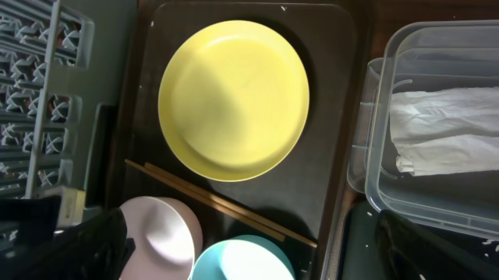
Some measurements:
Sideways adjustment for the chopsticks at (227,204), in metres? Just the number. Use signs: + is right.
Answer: -0.025
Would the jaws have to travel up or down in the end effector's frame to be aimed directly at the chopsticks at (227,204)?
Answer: down
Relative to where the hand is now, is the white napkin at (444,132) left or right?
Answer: right
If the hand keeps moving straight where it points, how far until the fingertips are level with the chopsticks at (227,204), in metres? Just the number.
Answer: 0.175
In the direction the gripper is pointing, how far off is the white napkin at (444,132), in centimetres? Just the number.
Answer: 14.1
